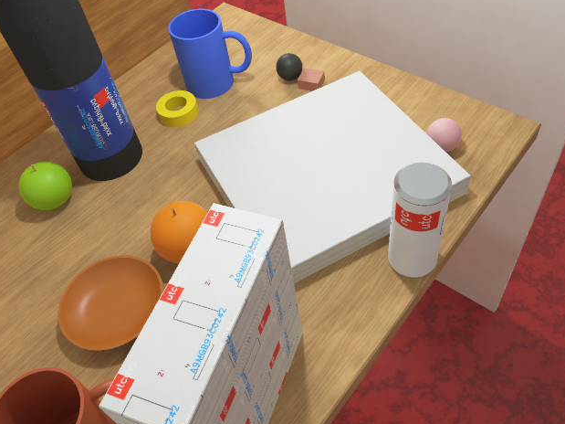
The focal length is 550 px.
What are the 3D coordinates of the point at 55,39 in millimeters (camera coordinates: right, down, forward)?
(-237, -180, 574)

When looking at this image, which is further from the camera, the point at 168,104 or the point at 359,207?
the point at 168,104

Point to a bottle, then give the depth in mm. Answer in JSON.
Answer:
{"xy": [61, 59], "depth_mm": 592}

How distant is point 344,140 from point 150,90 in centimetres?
33.7

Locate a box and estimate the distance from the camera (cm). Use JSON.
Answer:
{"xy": [213, 350], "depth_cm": 36.0}

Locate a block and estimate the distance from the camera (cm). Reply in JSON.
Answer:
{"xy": [310, 79], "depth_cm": 79.9}

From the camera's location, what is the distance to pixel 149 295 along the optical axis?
615 mm

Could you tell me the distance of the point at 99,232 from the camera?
2.251 feet

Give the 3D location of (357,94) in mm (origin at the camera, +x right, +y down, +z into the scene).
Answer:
(101, -159, 742)

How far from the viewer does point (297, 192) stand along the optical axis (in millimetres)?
648

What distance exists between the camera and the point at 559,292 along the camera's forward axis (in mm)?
1414

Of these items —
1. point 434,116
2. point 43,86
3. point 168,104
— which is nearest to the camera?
point 43,86

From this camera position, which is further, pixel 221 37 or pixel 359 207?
pixel 221 37

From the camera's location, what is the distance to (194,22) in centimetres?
79.9

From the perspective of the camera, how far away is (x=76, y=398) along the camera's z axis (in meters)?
0.520

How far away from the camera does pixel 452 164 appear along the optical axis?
0.649 meters

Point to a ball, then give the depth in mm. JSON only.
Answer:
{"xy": [445, 133], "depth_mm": 675}

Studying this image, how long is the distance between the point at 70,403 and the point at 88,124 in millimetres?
319

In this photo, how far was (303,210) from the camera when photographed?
63.0cm

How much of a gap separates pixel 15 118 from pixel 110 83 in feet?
1.073

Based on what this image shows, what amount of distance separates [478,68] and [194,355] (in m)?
0.773
